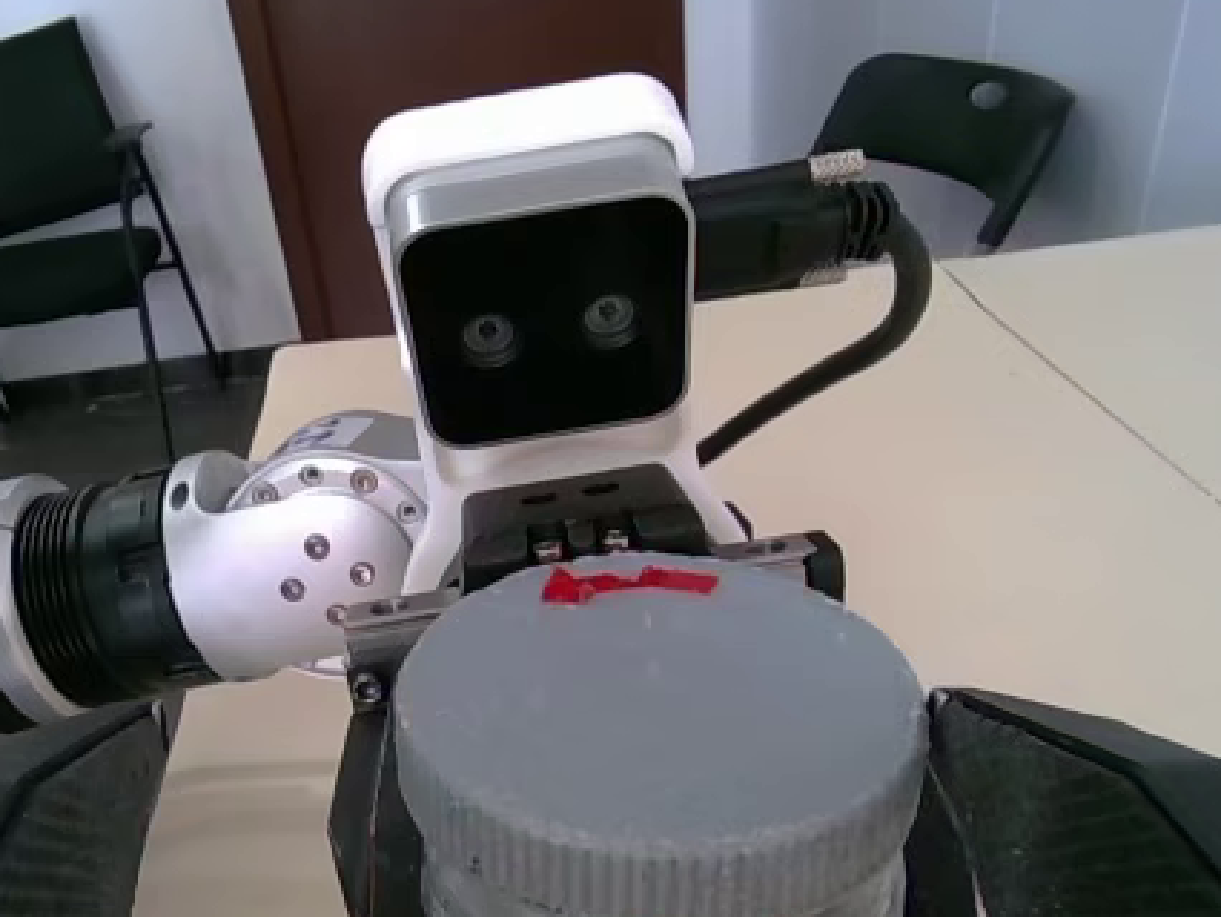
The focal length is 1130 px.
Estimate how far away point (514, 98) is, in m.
0.152
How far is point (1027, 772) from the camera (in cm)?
8.3
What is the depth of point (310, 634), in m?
0.259
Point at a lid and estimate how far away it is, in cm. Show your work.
Position in the image: (663, 746)
Edges: (399, 745), (924, 745)
Span in pixels = 924 - 399 = 525 px
Real span: about 4.2 cm
Depth = focal length * real span / span in pixels = 1130 * 4.2 / 525 = 9.0 cm
